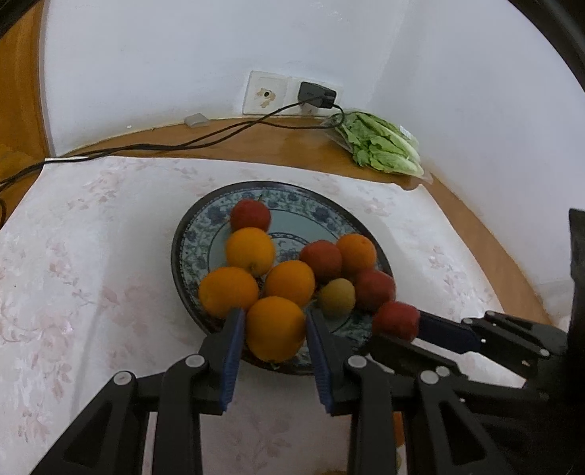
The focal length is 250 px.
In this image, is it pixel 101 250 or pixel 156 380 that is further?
pixel 101 250

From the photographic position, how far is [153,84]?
25.7cm

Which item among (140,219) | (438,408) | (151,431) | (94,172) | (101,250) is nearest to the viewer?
(438,408)

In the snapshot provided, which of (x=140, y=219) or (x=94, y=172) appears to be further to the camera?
(x=94, y=172)

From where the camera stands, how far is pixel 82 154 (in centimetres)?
21.8

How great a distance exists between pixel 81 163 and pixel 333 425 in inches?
14.19

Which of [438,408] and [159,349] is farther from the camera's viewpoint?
[159,349]

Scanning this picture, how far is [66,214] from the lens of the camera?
5.94 inches

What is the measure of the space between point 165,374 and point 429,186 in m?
0.562

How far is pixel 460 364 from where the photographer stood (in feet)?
0.561

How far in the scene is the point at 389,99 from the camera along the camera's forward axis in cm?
56.9

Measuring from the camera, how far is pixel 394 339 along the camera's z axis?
0.371ft

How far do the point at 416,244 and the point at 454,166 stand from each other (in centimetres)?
40.9

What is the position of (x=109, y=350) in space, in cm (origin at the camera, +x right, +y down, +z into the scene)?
(-10.7, 6.6, 10.2)

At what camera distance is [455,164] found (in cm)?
50.9

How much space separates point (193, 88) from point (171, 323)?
13.65 inches

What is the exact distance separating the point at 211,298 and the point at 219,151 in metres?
0.235

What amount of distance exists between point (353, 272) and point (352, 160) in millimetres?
287

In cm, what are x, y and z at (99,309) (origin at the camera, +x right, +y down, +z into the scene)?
(-12.4, 4.5, 11.5)

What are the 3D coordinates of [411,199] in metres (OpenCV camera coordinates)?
(0.196, -0.064, 0.364)

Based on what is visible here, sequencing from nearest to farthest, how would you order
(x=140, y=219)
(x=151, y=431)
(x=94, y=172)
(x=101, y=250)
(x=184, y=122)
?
(x=151, y=431) < (x=101, y=250) < (x=140, y=219) < (x=94, y=172) < (x=184, y=122)

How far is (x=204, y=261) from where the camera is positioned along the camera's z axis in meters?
0.163

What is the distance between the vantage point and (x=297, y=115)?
18.92 inches
